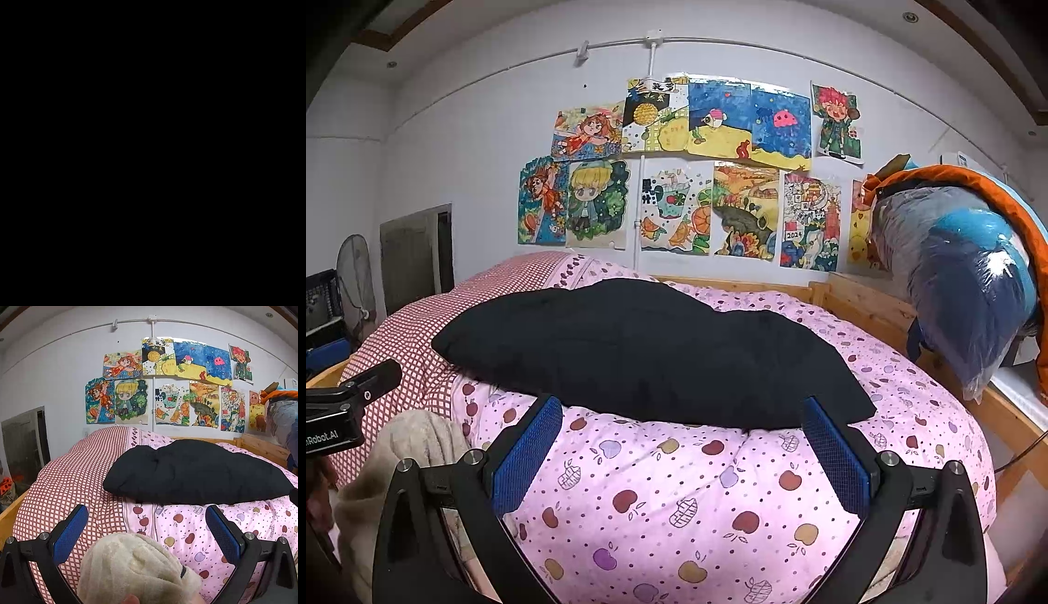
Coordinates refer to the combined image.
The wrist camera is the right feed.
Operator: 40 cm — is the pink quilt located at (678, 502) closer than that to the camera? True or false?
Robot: true
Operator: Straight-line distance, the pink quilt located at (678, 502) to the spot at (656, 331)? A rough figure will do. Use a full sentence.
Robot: The direct distance between the pink quilt located at (678, 502) and the spot at (656, 331) works out to 17 cm.
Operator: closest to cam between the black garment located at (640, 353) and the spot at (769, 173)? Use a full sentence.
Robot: Of the spot at (769, 173) and the black garment located at (640, 353), the one nearer the lens is the black garment located at (640, 353).
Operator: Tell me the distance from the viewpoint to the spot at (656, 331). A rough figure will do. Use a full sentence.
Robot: Looking through the camera, the spot at (656, 331) is about 30 cm away.
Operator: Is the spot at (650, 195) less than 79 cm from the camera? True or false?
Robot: false
